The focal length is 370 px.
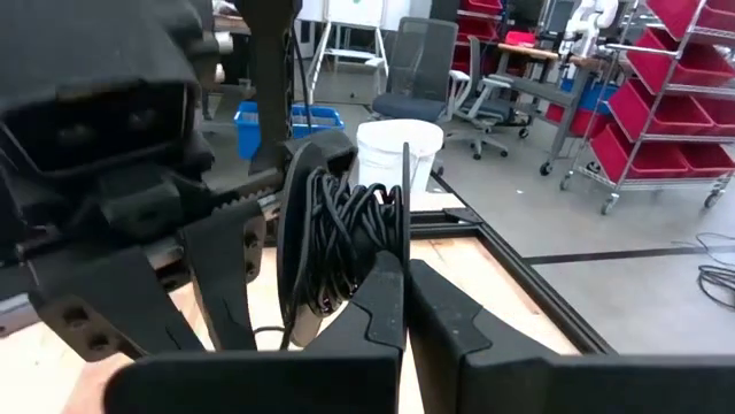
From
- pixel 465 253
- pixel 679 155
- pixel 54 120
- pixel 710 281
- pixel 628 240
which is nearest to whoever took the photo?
pixel 54 120

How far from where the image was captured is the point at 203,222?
0.135 m

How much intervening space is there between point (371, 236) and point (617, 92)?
3.261 m

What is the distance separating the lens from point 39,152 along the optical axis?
0.103 m

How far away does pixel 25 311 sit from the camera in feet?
0.390

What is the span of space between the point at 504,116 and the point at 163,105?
12.338ft

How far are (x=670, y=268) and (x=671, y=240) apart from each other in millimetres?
420

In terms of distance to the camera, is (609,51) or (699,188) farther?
(699,188)

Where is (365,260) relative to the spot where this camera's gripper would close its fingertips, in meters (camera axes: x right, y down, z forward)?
(-0.012, -0.002, 0.009)

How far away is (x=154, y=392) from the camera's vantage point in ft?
0.115

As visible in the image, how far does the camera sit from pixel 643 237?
243.5 cm

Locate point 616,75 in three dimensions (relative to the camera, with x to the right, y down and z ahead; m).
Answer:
(1.867, -1.006, 2.782)

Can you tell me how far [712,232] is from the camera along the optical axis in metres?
2.628

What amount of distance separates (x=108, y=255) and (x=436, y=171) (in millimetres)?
2990

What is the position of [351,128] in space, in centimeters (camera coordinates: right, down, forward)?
(-16.4, -76.2, 353.3)

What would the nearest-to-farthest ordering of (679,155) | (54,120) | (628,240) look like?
(54,120) → (628,240) → (679,155)

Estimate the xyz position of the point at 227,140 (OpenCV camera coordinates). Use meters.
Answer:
(-1.098, -0.525, 2.879)

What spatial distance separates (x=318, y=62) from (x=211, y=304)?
4.818m

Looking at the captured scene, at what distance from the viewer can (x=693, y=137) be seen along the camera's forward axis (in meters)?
2.621

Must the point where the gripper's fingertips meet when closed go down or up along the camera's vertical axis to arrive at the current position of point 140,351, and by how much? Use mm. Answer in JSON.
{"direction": "down", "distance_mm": 28}

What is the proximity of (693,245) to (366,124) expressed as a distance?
7.597ft

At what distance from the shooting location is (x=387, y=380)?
35mm

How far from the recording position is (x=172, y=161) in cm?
13.8

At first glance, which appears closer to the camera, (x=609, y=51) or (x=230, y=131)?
(x=230, y=131)

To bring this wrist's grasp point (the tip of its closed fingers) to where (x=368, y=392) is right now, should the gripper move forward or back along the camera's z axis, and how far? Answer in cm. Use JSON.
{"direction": "back", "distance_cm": 7.4}

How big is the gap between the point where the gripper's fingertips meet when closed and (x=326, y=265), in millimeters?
27
